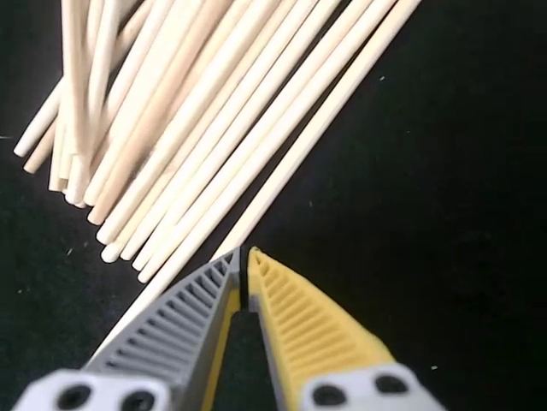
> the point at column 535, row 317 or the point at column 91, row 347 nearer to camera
point at column 535, row 317
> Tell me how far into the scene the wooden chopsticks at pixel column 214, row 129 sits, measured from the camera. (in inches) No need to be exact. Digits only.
5
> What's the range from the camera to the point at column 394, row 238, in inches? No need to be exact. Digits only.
5
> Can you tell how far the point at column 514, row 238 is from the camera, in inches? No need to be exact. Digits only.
5
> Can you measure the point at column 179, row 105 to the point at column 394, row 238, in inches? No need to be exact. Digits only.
3
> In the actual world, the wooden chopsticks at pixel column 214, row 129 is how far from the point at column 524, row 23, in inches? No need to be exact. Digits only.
4
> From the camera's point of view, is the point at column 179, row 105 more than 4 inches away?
Yes
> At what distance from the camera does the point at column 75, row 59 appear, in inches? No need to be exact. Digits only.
5
